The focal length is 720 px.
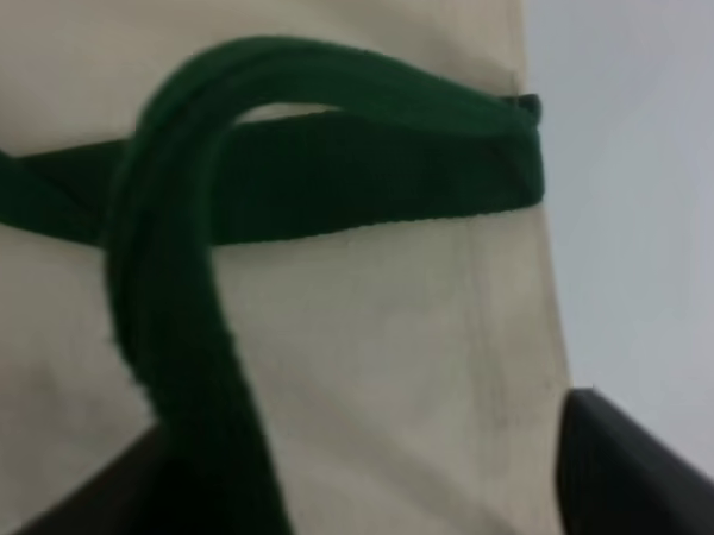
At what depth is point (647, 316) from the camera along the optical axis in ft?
1.162

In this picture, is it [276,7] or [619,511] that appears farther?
[276,7]

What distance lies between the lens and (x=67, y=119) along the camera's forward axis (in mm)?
259

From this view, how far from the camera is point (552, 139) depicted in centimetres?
32.2

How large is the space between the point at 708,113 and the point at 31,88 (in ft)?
0.983

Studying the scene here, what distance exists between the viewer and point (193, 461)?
10.5cm

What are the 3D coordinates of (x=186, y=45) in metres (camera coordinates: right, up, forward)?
(-0.063, 0.081, 0.268)

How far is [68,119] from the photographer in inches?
10.18

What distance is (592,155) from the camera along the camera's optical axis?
33.1 centimetres

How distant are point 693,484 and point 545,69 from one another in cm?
25.7

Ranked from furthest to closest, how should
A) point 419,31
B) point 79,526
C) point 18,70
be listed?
point 419,31
point 18,70
point 79,526

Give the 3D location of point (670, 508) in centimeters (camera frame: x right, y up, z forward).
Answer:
(3.7, -2.8, 8.5)

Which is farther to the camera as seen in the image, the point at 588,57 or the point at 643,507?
the point at 588,57

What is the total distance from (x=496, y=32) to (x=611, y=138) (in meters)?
0.075

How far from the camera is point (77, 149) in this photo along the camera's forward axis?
0.259 m

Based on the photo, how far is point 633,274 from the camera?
34.8 centimetres

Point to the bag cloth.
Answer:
(376, 337)

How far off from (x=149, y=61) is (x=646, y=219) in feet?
0.771
